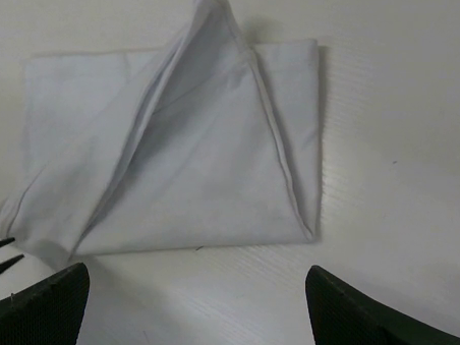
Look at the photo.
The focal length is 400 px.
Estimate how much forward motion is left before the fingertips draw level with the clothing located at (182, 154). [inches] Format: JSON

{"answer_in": 6.9}

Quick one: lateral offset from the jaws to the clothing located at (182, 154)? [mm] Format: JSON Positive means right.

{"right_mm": -20}

